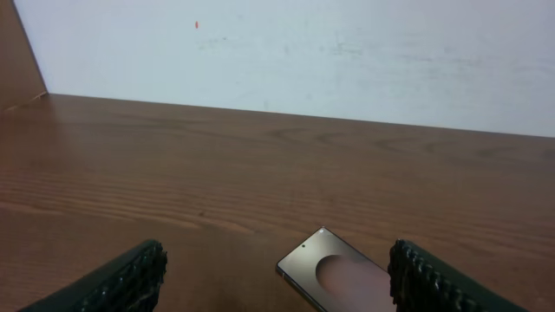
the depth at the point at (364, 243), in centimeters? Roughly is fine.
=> 32
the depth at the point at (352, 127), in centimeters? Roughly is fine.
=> 58
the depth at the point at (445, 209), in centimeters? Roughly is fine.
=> 38
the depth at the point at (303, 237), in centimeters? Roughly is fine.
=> 32
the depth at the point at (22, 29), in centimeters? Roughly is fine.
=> 55
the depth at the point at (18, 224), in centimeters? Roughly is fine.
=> 30
